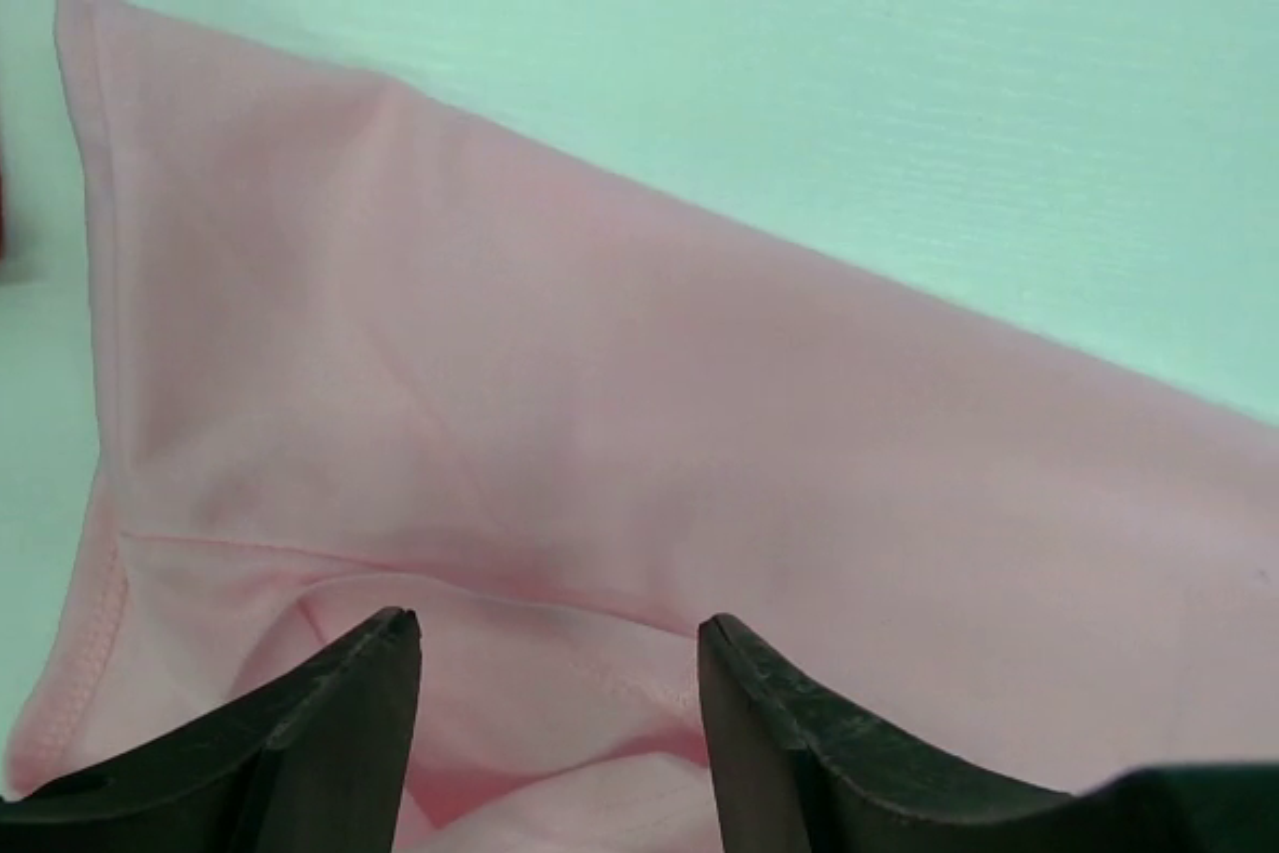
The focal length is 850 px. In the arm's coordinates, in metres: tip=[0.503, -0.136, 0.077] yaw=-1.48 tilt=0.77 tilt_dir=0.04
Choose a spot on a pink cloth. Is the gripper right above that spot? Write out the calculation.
Pink cloth: pixel (429, 366)
Going straight down, the gripper lands at: (558, 573)
Error right in the picture ≈ -0.029 m
Error up in the picture ≈ 0.049 m
Picture right, in the arm's axes = (cos(yaw), sin(yaw)) = (cos(-1.48), sin(-1.48)) = (0.091, -0.996)
Picture up, in the arm's axes = (-sin(yaw), cos(yaw)) = (0.996, 0.091)
Move = error right × picture right + error up × picture up = -0.029 × (0.091, -0.996) + 0.049 × (0.996, 0.091) = (0.046, 0.033) m
Target = tip + move = (0.503, -0.136) + (0.046, 0.033) = (0.549, -0.103) m
Length of the move = √(0.046² + 0.033²) = 0.057 m
Lined up (within 0.02 m)? 0.057 ≥ 0.02, so no
